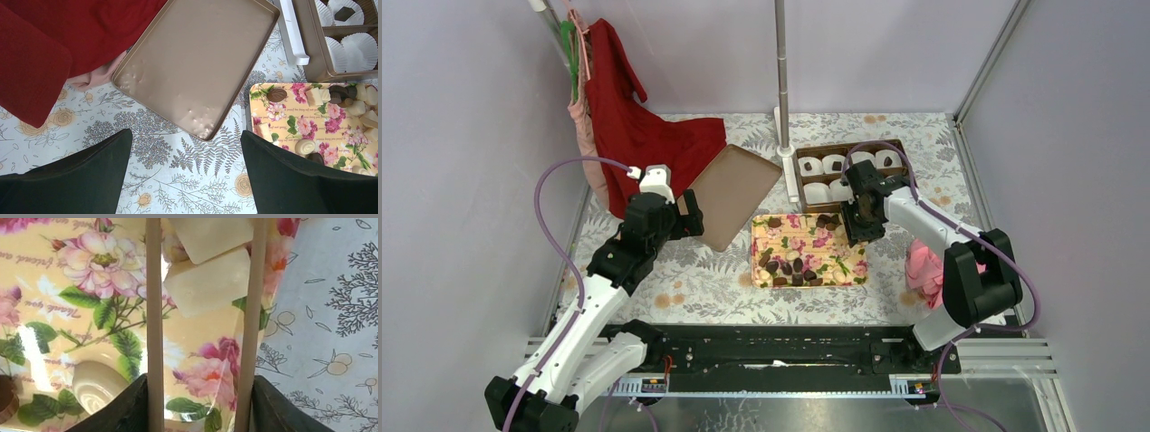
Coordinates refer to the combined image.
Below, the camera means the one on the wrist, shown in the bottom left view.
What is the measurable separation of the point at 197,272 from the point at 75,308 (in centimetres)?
6.5

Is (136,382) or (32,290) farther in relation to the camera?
(32,290)

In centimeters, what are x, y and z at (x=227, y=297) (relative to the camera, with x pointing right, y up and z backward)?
(1.7, 1.1, -17.5)

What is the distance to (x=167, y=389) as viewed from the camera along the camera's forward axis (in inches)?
8.92

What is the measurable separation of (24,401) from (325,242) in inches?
7.11

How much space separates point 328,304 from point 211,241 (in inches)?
2.82

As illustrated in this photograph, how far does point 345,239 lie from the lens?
0.18 metres

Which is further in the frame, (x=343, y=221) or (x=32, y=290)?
(x=32, y=290)

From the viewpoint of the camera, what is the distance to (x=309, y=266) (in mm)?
185

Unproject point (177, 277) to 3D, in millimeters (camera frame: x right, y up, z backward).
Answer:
(-4, 19, -170)

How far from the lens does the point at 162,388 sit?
0.427 ft

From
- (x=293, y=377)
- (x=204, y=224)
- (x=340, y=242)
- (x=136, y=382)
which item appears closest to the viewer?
(x=136, y=382)

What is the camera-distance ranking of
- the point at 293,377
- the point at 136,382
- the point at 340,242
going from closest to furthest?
the point at 136,382
the point at 340,242
the point at 293,377

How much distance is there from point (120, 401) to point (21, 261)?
10.3cm

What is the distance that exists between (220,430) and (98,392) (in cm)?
6.9

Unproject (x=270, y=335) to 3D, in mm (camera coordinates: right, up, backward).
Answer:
(41, -5, -207)

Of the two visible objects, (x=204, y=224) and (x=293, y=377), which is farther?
(x=293, y=377)

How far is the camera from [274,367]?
0.717 feet

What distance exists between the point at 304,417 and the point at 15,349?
0.16 metres

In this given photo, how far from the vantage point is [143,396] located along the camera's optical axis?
4.62 inches

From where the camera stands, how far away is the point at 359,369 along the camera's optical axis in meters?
0.22

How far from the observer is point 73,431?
0.09 meters

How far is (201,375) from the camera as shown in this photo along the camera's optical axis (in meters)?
0.22
